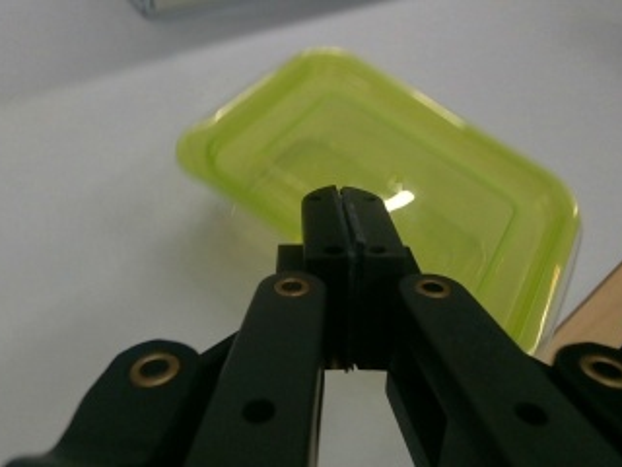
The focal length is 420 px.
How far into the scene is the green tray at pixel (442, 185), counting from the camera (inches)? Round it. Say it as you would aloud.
Nine inches

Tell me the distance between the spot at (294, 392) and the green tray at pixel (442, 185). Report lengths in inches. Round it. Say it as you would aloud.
Eight inches

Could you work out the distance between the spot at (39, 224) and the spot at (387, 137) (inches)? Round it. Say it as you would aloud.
Seven inches

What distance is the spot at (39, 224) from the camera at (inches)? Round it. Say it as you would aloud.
Seven inches

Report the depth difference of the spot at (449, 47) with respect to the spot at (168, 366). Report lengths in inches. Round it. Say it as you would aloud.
Eleven inches

